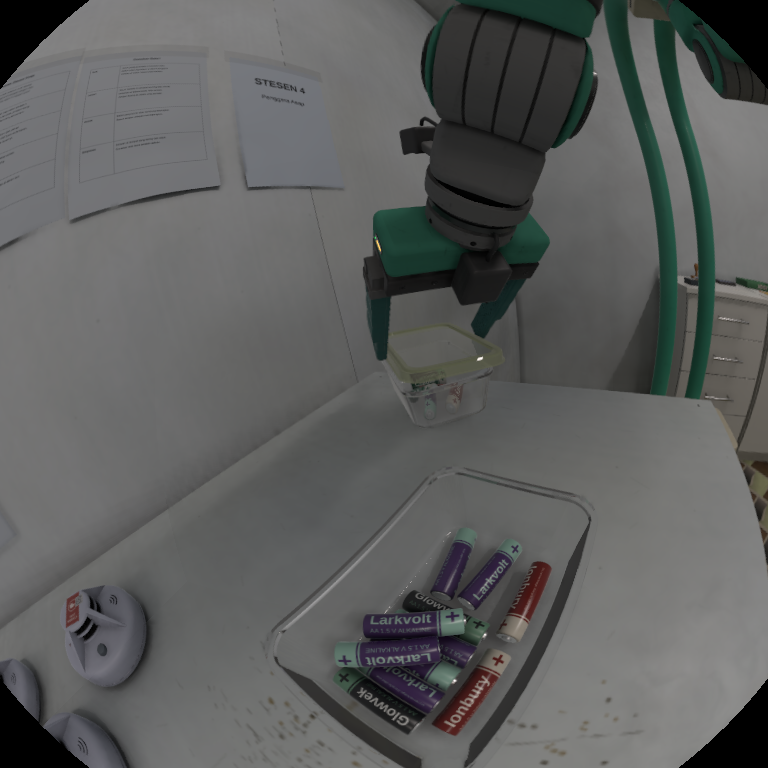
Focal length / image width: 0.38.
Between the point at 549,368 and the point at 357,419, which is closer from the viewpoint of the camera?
the point at 357,419

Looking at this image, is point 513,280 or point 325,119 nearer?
point 513,280

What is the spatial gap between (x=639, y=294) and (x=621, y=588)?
1.641 meters

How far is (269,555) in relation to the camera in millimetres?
191

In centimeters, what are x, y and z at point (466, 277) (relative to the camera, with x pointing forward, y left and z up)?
(17.6, -5.4, 6.9)

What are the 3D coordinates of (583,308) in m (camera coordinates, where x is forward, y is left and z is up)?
(1.300, -1.091, 0.413)

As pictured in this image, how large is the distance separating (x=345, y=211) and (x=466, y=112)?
45.4 centimetres

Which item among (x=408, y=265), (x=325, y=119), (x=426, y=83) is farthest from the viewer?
(x=325, y=119)

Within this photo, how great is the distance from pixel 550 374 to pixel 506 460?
5.334 ft

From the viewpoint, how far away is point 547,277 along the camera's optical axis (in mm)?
1355

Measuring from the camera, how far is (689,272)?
0.812 m

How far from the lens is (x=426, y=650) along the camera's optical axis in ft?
0.296

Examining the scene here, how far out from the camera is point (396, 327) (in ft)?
2.083

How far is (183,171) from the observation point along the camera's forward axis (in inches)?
9.52

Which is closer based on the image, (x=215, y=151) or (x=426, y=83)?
(x=426, y=83)

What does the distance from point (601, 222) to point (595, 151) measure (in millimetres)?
394

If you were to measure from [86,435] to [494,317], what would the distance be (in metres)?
0.479

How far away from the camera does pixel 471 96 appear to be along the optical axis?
0.077 meters

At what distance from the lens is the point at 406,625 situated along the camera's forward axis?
0.105 m

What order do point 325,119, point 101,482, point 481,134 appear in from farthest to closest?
1. point 325,119
2. point 101,482
3. point 481,134

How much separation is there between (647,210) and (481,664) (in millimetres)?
1773

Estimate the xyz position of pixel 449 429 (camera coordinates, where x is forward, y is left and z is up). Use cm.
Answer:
(30.7, -7.1, -4.9)

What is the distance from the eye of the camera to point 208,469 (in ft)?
1.083
